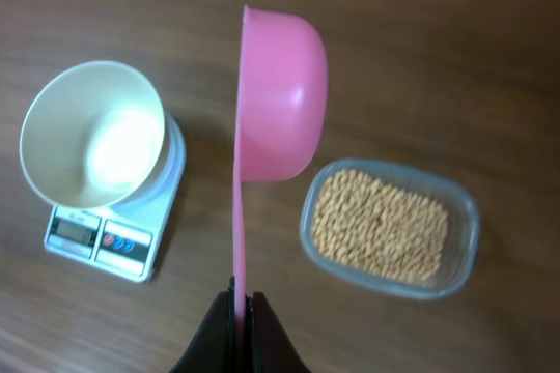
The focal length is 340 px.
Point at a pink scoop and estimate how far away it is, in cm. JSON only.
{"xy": [281, 105], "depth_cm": 10.1}
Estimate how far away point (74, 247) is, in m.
0.425
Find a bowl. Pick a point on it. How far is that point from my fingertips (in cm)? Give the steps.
Where the fingertips would meet: pixel (241, 309), depth ≈ 9.5 cm
Bowl: pixel (403, 176), depth ≈ 33.2 cm
Forward = object depth - fingertip depth = 33.2 - 9.5 = 23.7 cm
Right of the fingertips ≈ 16.0 cm
Down from the fingertips ≈ -4.4 cm
Straight-line distance = sqrt(forward^2 + right^2 + down^2) = sqrt(23.7^2 + 16.0^2 + (-4.4)^2) = 28.9 cm
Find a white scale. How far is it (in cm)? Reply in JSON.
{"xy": [108, 237], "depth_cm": 41.8}
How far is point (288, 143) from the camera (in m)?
0.106
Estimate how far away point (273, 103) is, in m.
0.101
